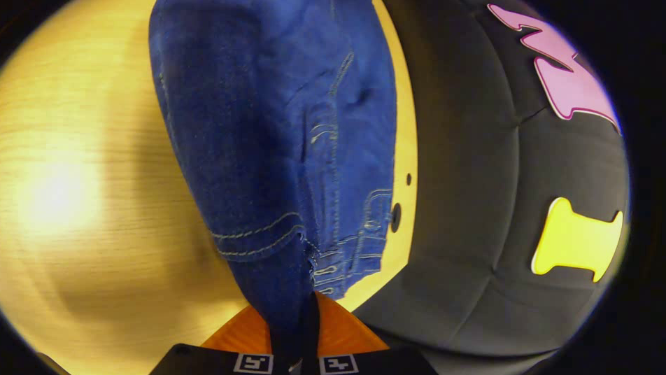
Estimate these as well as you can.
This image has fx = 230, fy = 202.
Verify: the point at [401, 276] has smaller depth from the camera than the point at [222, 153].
no
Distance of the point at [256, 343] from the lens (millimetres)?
I'd estimate 64 mm.
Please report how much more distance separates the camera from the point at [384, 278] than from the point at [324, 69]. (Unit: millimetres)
194 mm behind.
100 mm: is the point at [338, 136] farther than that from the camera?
yes
